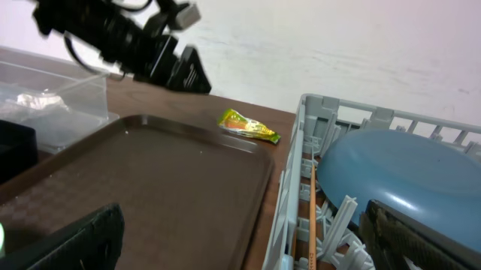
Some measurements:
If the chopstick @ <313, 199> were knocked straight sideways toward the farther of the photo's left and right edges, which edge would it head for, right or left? Left.
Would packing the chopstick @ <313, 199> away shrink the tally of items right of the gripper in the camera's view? Yes.
